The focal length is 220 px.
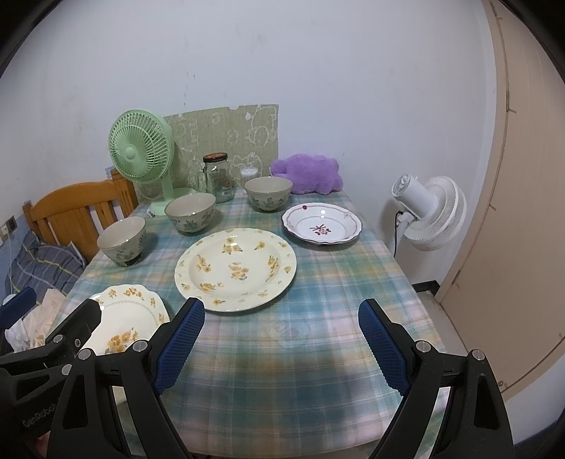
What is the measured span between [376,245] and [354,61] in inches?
23.37

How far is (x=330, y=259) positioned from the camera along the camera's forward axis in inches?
15.98

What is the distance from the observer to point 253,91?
21.66 inches

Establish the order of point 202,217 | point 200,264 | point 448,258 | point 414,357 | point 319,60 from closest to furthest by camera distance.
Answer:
1. point 414,357
2. point 200,264
3. point 202,217
4. point 319,60
5. point 448,258

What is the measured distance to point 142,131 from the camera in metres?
0.39

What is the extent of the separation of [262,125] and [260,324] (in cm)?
58.5

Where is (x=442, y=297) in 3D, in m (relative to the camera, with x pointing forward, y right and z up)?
(1.078, 1.032, -0.352)

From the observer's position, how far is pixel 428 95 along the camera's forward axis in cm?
53.8

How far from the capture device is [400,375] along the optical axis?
0.200 feet

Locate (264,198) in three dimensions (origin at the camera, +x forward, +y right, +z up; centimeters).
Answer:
(50.9, -3.8, 10.2)

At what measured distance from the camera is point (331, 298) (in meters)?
0.33

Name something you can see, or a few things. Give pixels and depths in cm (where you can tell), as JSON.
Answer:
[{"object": "scalloped plate", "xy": [127, 321], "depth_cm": 26.7}, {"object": "white fan", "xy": [429, 212], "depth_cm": 59.8}, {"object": "small plate", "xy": [322, 223], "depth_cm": 50.7}, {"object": "door", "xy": [523, 177]}, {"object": "round plate", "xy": [236, 268], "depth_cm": 38.0}]

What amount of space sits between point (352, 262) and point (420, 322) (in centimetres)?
17.2

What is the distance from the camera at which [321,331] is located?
0.28 meters

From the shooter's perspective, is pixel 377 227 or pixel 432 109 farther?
pixel 377 227

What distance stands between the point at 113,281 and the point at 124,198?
46.9 centimetres

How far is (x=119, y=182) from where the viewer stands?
617 mm

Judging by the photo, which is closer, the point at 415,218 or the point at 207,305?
the point at 207,305
